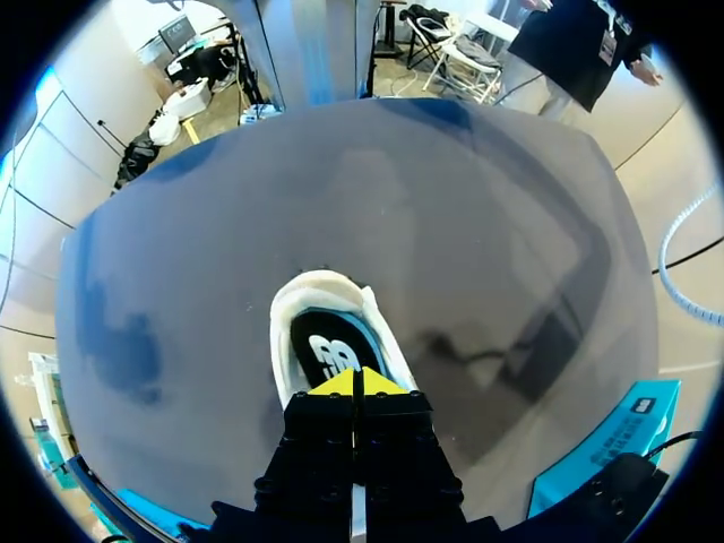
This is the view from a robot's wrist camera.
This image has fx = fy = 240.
**Question:** Give the depth of pixel (248,234) relative to the camera. Measure in millimeters. Digits only.
**Answer:** 261

**Question:** How far away from the viewer does pixel (299,75) sit (millimeters)? Digits only.
**Answer:** 456

**Question:** In this picture, how far from the camera is pixel (196,358) (millimeters)? Digits only.
**Answer:** 225

**Question:** How far away from the viewer does pixel (509,362) sit (millimeters)? Digits only.
**Answer:** 225

